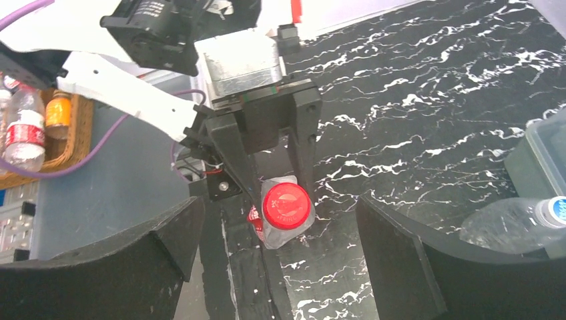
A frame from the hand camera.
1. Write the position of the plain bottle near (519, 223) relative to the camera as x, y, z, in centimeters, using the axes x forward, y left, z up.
34.0, -28.0, -7.2
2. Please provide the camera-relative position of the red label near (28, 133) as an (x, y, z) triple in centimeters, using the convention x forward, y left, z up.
60.7, 54.1, 6.2
